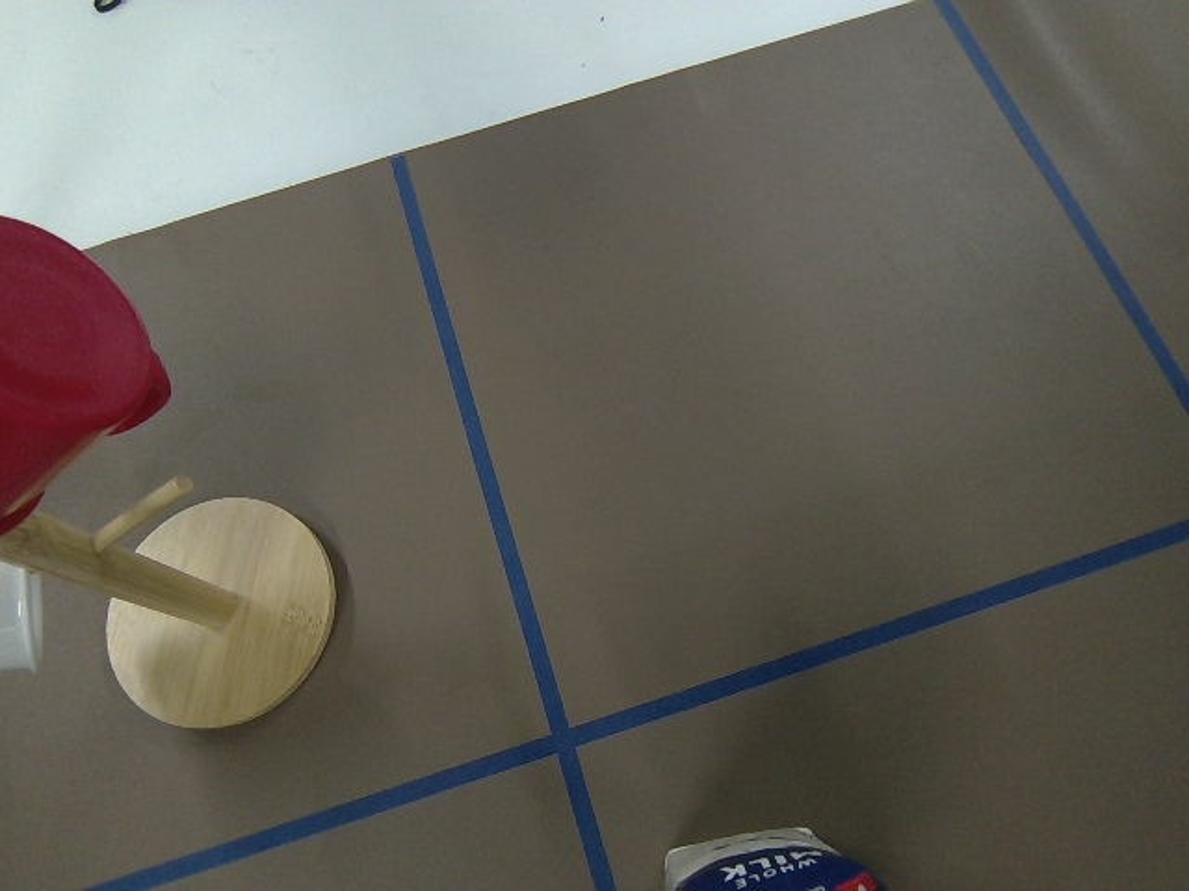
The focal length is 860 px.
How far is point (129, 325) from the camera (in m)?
0.26
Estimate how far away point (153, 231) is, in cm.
58.0
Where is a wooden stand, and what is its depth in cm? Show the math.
Pixel: (220, 613)
Edge pixels: (107, 650), (265, 503)
Apparent size = √((265 - 107)² + (650 - 503)²) = 216 px
Actual size ≈ 11.4 cm
Depth = focal length × actual size / apparent size = 860 × 11.4 / 216 = 45.4 cm
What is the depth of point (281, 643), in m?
0.47
